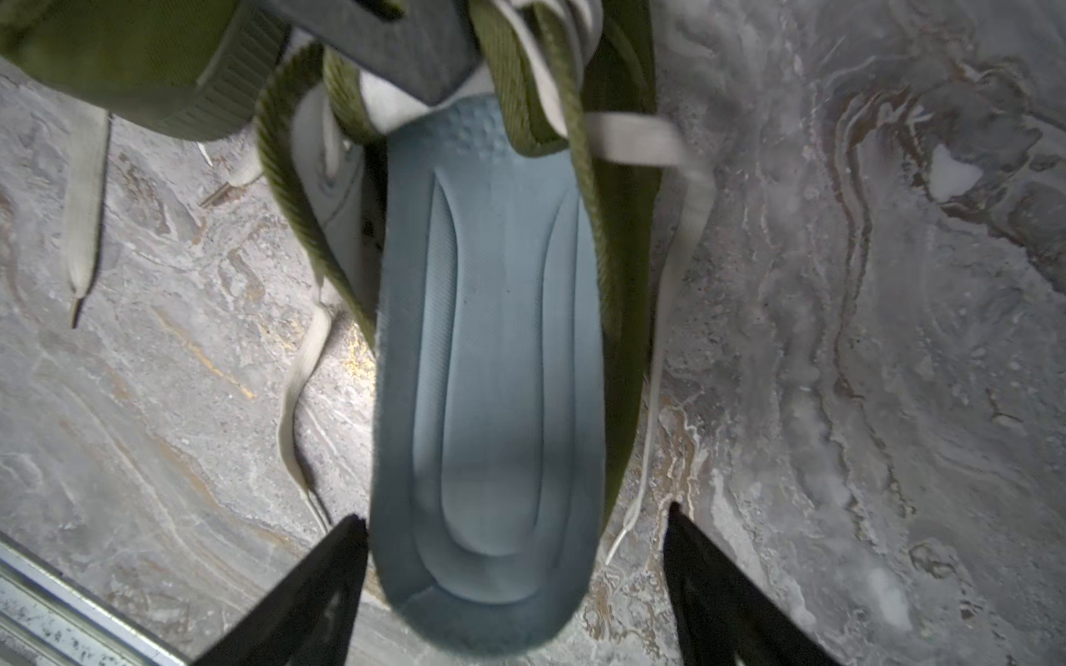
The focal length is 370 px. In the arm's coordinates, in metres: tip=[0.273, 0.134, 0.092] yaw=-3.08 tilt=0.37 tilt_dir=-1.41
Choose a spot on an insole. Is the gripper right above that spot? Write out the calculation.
Insole: pixel (453, 398)
Going straight down, the gripper lands at: (525, 421)
Gap right in the picture ≈ -0.019 m
Gap up in the picture ≈ 0.029 m
Picture right, in the arm's axes = (cos(yaw), sin(yaw)) = (cos(-3.08), sin(-3.08)) = (-0.998, -0.062)
Picture up, in the arm's axes = (-sin(yaw), cos(yaw)) = (0.062, -0.998)
Move = gap right · picture right + gap up · picture up = -0.019 · (-0.998, -0.062) + 0.029 · (0.062, -0.998) = (0.021, -0.028) m
Goal = tip + move = (0.273, 0.134) + (0.021, -0.028) = (0.294, 0.106) m
Distance to move = √(0.021² + (-0.028)²) = 0.035 m
Lined up (within 0.02 m)? 0.035 ≥ 0.02, so no
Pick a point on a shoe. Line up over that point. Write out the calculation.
Shoe: pixel (523, 183)
Going straight down, the gripper lands at: (525, 421)
Gap right in the picture ≈ 0.000 m
Gap up in the picture ≈ 0.088 m
Picture right, in the arm's axes = (cos(yaw), sin(yaw)) = (cos(-3.08), sin(-3.08)) = (-0.998, -0.062)
Picture up, in the arm's axes = (-sin(yaw), cos(yaw)) = (0.062, -0.998)
Move = gap right · picture right + gap up · picture up = 0.000 · (-0.998, -0.062) + 0.088 · (0.062, -0.998) = (0.005, -0.088) m
Goal = tip + move = (0.273, 0.134) + (0.005, -0.088) = (0.278, 0.046) m
Distance to move = √(0.005² + (-0.088)²) = 0.088 m
Lined up already (within 0.02 m)? 0.088 ≥ 0.02, so no
